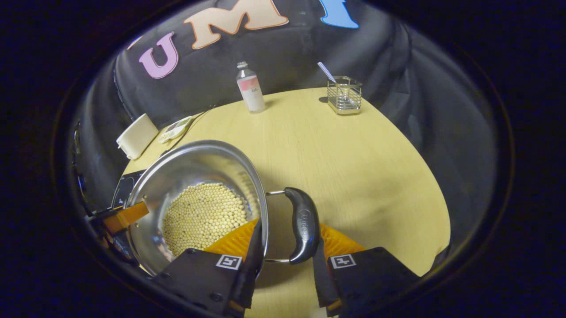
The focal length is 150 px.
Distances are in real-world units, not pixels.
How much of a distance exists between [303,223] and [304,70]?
0.592 m

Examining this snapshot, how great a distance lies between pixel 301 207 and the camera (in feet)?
0.377

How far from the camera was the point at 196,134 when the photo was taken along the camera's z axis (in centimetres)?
42.6

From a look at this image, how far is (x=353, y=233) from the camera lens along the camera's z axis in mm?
157

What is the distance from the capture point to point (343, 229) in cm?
16.5

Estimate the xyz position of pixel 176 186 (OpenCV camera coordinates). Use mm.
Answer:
(-202, 51, 214)

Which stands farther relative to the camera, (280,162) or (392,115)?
(392,115)

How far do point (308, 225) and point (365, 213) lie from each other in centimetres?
12.7

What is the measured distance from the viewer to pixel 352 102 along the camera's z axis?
1.020 feet

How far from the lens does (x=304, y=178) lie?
0.236 meters

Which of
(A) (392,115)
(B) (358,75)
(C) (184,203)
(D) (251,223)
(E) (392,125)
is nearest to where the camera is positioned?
(D) (251,223)

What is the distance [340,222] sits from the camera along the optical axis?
17.4 cm

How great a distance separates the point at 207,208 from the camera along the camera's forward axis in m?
0.199

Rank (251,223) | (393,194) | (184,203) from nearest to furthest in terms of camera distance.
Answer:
(251,223), (393,194), (184,203)

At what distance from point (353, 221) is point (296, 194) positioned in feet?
0.382

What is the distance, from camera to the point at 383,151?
239 millimetres

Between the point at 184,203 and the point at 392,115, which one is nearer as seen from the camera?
the point at 184,203

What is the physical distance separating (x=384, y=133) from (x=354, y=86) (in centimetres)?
14.7

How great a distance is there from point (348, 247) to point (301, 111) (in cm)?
39.2

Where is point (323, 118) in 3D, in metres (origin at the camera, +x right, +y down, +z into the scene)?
(0.108, -0.131, 0.346)

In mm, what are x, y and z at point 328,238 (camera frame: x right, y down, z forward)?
(38, 70, 98)

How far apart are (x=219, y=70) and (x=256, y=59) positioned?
15.9cm

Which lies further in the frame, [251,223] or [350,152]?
[350,152]
